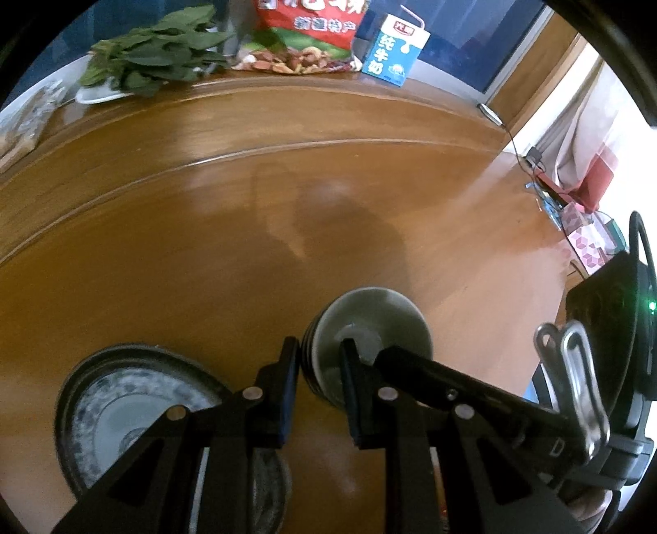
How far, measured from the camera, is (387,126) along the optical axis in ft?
1.04

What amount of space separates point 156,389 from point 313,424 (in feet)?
0.37

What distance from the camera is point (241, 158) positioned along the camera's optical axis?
0.818 ft

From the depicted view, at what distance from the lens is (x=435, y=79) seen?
361 mm

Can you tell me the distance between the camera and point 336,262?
225 mm

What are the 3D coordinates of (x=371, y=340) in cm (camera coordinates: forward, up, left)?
(13.5, -3.3, -3.0)

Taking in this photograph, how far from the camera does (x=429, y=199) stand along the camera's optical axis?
1.022 feet

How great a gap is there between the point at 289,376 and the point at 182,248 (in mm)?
156

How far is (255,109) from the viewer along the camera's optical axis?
0.20 meters

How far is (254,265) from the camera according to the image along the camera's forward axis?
7.93 inches

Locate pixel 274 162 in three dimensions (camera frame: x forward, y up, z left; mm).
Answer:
(259, 133, 49)

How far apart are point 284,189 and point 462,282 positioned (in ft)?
0.75

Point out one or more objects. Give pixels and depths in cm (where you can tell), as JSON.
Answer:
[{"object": "blue milk carton", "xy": [393, 49]}, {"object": "red snack bag", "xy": [304, 37]}, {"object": "round wooden table", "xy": [246, 205], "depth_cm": 22.5}]

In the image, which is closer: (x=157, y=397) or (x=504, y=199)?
(x=157, y=397)

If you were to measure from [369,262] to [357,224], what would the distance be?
0.145 ft

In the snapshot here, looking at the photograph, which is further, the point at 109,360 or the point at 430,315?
the point at 430,315

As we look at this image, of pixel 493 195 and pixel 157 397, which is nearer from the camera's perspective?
pixel 157 397

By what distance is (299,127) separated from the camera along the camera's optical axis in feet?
0.83
